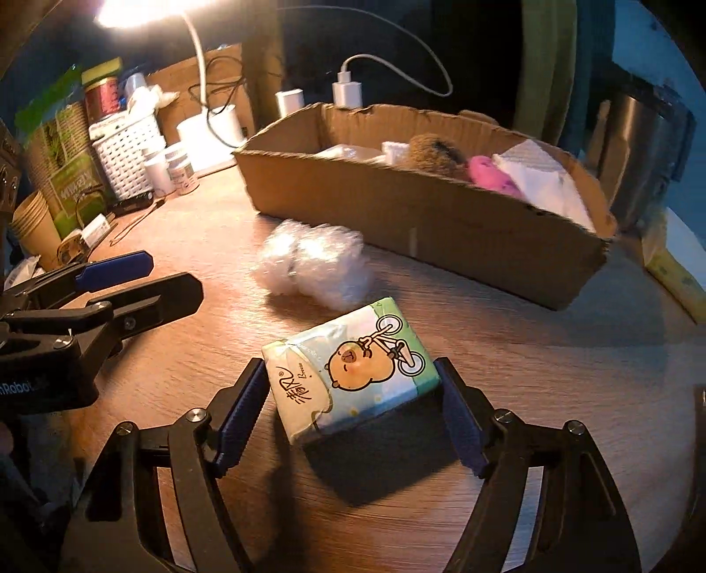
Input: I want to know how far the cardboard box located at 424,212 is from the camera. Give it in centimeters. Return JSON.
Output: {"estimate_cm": 13.8}
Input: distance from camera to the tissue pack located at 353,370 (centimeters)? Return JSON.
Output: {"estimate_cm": 9.9}
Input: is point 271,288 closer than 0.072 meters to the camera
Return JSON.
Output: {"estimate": false}
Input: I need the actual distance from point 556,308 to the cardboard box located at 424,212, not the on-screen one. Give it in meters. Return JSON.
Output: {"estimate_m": 0.108}
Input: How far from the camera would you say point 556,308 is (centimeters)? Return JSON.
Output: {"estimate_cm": 13.8}
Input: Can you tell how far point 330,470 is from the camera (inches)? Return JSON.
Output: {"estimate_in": 4.0}
